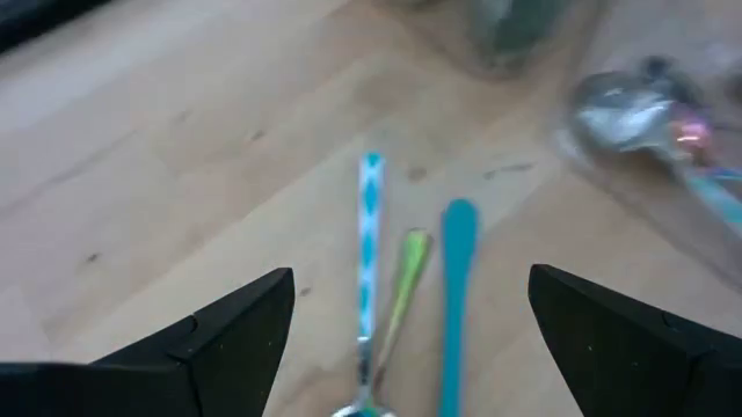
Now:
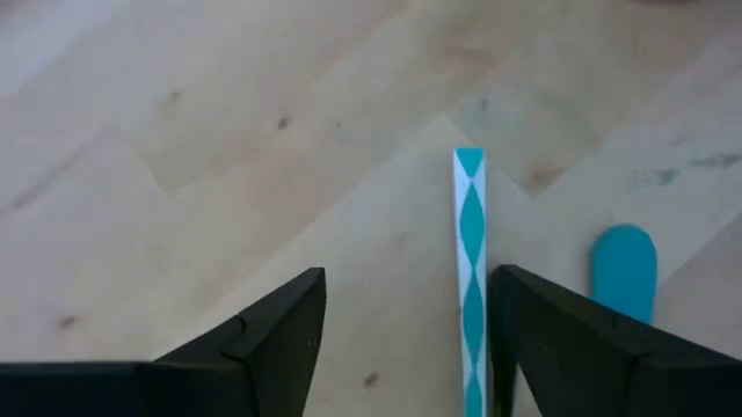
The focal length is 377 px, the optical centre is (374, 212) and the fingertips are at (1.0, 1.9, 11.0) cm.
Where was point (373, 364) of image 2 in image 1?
[307, 282]
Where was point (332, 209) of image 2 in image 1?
[284, 188]
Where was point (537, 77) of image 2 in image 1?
[416, 118]
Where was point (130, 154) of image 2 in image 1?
[147, 151]
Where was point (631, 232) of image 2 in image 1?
[463, 202]
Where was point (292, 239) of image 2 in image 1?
[257, 206]
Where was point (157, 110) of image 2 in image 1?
[170, 123]
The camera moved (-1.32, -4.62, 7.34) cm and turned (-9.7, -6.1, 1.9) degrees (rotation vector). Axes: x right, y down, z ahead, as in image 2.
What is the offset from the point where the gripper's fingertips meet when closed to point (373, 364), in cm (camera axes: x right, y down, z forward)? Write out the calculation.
Match in image 1: (307, 282)
Lens distortion: small
Without the rotation = (307, 282) rotated by (9.7, 6.1, -1.9) degrees = (350, 218)
Disparity in y = 218 − 364 = -146 px
Pixels from centre = 218 − 212 = 6 px
Depth = (focal length × move down − pixels from centre × move ahead) / disparity = (377 × (-4.62) − 6 × 7.34) / (-146) = (-1741.74 − 44.04) / (-146) = -1785.78 / (-146) = 12.2 cm
Right of the camera = (x − centre x) × depth / focal length = (373 − 374) × 12.2 / 377 = 0.0 cm
Down from the camera = (y − centre y) × depth / focal length = (364 − 212) × 12.2 / 377 = 4.9 cm
From the fingertips = (right, down, depth) − fingertips = (0.0, 4.9, 12.2) − (1.0, 1.9, 11.0) = (-1.0, 3.0, 1.2) cm
Is that point where the fingertips would close? no
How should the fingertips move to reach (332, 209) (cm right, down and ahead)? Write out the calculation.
Match in image 1: (284, 188)
Lens distortion: small
Without the rotation = (284, 188) rotated by (9.7, 6.1, -1.9) degrees = (322, 126)
Disparity in y = 126 − 209 = -83 px
Pixels from centre = 126 − 212 = -86 px
Depth = (focal length × move down − pixels from centre × move ahead) / disparity = (377 × (-4.62) − (-86) × 7.34) / (-83) = (-1741.74 − (-631.24)) / (-83) = -1110.5 / (-83) = 13.4 cm
Right of the camera = (x − centre x) × depth / focal length = (332 − 374) × 13.4 / 377 = -1.5 cm
Down from the camera = (y − centre y) × depth / focal length = (209 − 212) × 13.4 / 377 = -0.1 cm
From the fingertips = (right, down, depth) − fingertips = (-1.5, -0.1, 13.4) − (1.0, 1.9, 11.0) = (-2.5, -2.0, 2.4) cm
Is that point where the fingertips would close? no
